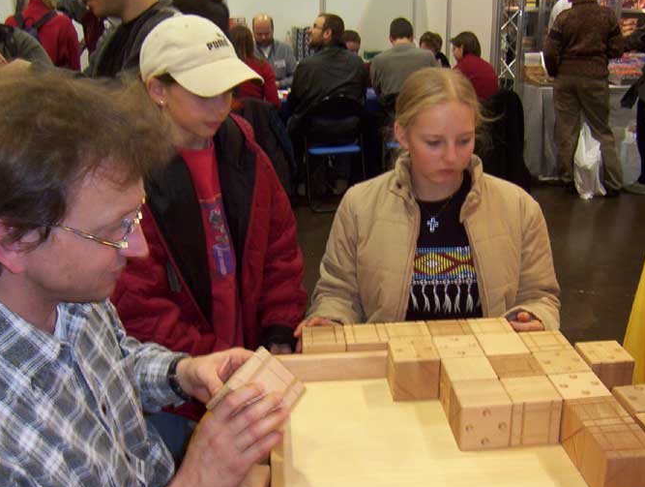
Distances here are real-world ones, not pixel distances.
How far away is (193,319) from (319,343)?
61cm

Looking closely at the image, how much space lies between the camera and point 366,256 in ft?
6.08

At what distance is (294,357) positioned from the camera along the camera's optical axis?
48.6 inches

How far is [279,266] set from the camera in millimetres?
1924

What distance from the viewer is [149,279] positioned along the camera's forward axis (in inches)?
66.5

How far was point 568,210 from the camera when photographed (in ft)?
17.4

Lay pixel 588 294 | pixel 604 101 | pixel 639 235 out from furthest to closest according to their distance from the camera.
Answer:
pixel 604 101 > pixel 639 235 > pixel 588 294

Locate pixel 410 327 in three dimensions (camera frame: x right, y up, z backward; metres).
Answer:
(0.18, -0.17, -1.31)

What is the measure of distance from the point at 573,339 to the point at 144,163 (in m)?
2.73

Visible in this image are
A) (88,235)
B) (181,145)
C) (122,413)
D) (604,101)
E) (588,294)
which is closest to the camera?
(88,235)

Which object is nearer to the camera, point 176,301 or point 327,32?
point 176,301

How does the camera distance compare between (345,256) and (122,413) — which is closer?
(122,413)

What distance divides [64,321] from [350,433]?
1.69ft

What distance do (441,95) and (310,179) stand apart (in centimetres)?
405

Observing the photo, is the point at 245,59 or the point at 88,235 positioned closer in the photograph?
the point at 88,235

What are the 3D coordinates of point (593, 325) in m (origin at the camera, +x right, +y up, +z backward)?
(1.41, -0.43, -3.33)

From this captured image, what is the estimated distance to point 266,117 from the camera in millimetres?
4801

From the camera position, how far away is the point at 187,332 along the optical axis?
172cm

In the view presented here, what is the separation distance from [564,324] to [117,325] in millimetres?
2679

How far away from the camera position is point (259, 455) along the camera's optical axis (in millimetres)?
975

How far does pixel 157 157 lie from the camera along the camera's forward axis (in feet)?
3.46

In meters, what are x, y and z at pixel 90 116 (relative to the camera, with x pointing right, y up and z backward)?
(-0.33, 0.18, -0.90)

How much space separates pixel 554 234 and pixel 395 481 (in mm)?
4109
